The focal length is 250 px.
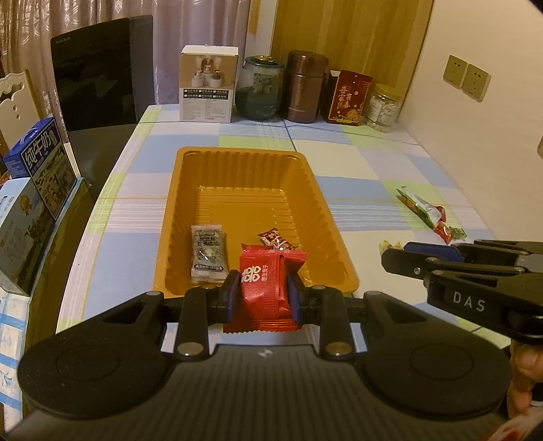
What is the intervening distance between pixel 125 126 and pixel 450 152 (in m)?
1.05

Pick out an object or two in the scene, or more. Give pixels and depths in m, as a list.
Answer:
- red foil packet [268, 288]: 0.137 m

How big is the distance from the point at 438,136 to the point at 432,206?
13.74 inches

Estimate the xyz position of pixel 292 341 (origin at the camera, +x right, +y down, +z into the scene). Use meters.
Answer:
(0.032, 0.142, 0.256)

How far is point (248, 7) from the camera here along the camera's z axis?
3.420 feet

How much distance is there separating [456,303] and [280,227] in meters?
0.30

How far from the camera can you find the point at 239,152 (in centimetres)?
40.8

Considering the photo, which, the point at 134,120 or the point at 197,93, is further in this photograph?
the point at 134,120

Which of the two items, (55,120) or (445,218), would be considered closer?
(445,218)

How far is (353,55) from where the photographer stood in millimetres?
628

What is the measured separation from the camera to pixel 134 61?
0.62 meters

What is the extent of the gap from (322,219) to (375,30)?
666 mm

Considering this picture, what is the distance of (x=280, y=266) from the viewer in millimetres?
147

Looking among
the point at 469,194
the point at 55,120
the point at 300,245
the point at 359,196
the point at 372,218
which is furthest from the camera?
the point at 55,120

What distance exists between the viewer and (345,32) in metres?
0.57

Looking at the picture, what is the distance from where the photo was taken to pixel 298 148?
1.864ft

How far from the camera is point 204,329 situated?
7.1cm

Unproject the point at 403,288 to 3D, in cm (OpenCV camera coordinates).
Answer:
(20.8, 11.0, 32.8)
